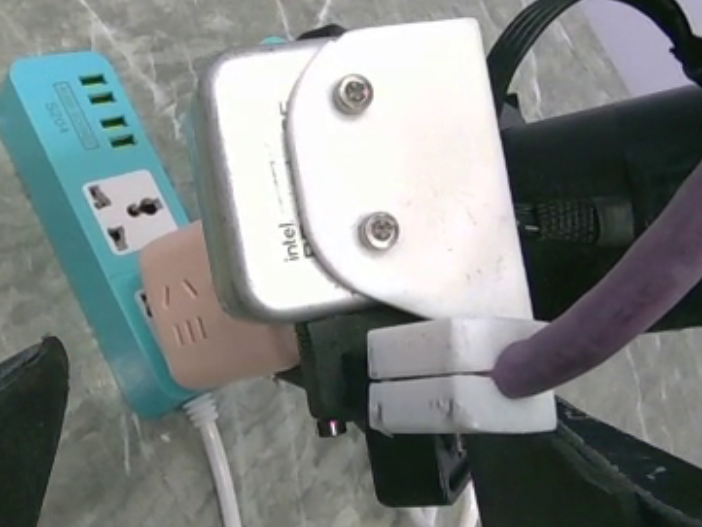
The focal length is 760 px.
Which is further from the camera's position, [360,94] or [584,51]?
[584,51]

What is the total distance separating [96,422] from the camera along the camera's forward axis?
0.985ft

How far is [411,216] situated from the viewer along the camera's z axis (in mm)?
110

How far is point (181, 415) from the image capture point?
32.5 cm

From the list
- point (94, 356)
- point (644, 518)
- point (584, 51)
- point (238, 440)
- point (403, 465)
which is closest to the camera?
point (644, 518)

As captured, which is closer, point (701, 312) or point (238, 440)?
point (701, 312)

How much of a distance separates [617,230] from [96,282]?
210mm

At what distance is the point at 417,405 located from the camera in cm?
9.7

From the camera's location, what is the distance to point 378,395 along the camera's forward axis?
0.101 metres

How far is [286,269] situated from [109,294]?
0.691 ft

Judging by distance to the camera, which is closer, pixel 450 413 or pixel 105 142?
pixel 450 413

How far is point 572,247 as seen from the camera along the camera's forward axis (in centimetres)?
17.3

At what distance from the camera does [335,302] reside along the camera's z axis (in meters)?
0.110

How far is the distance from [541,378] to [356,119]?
44 millimetres

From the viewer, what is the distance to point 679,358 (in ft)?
1.978

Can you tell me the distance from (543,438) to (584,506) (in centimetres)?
1.5

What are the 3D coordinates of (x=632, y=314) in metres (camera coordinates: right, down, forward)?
(0.029, 0.005, 0.082)

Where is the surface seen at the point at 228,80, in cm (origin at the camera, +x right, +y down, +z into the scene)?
(-1.8, -2.6, 10.8)

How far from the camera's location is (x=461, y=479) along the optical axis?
0.564 ft

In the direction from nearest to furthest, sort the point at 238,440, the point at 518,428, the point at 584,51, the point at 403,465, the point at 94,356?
1. the point at 518,428
2. the point at 403,465
3. the point at 94,356
4. the point at 238,440
5. the point at 584,51

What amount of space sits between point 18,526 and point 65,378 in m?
0.034

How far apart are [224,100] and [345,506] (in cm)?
28.8

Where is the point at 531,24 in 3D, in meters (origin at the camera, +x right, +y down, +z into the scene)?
(0.035, -0.047, 0.153)
